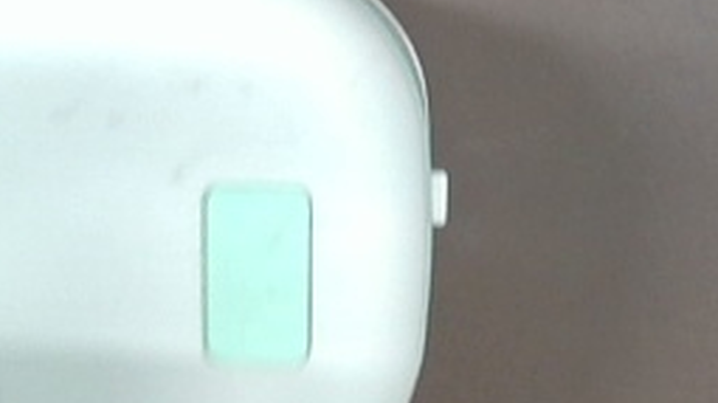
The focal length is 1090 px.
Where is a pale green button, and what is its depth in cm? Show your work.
Pixel: (254, 224)
Opposite edges: (257, 184), (257, 364)
Size in the image = 364 - 184 = 180 px
Real size: about 4.5 cm
Depth = focal length * real size / size in the image = 1090 * 4.5 / 180 = 27.2 cm
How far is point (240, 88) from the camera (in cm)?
25.2
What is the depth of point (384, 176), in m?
0.262
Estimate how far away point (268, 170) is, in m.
0.255
